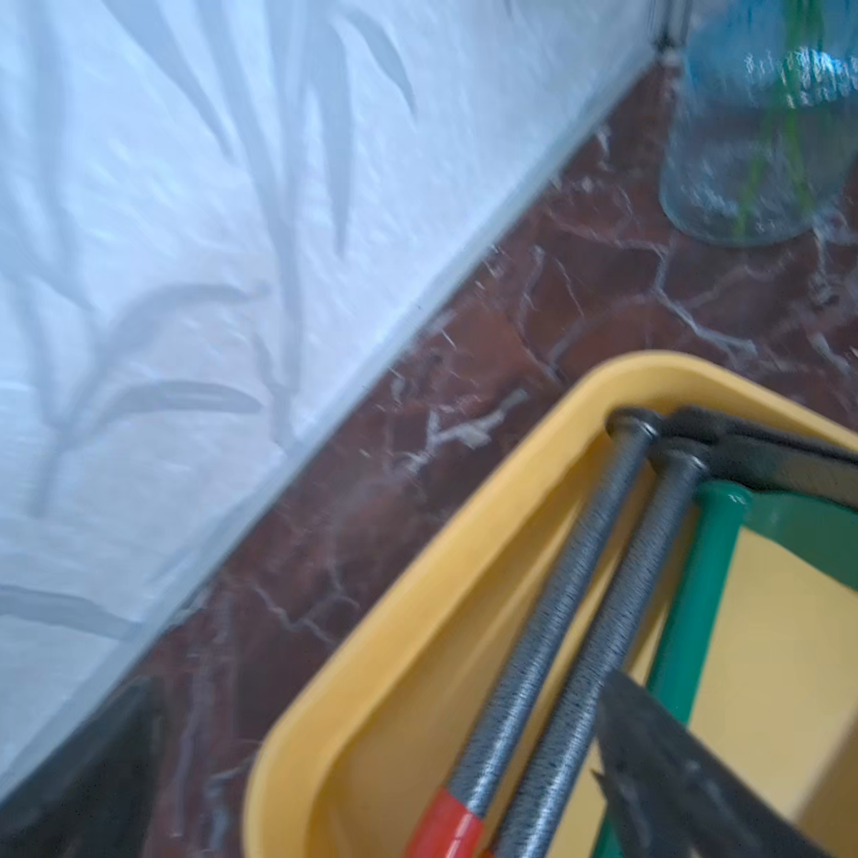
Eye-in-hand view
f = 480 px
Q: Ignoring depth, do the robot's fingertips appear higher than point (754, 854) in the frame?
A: Yes.
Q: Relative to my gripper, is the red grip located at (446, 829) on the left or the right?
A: Right.
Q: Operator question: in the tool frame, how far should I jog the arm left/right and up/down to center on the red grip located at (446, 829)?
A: Right 2.9 cm / down 15.4 cm.
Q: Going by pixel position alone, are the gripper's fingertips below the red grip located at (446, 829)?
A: No.
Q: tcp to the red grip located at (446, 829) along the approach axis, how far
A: 5.1 cm.
